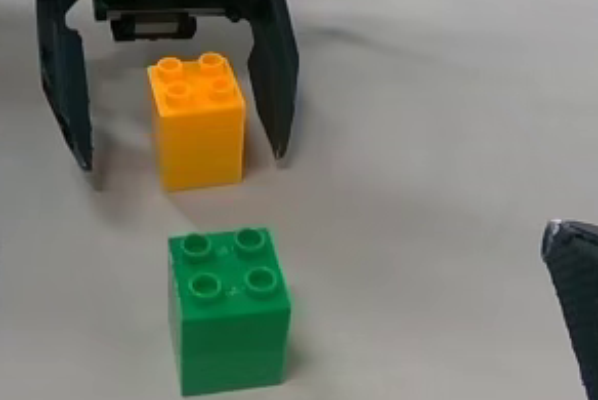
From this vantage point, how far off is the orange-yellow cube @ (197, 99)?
Close to 27.6 centimetres.
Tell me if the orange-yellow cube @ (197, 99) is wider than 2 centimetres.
Yes.
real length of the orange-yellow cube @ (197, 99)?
Best guess, 4.4 centimetres.
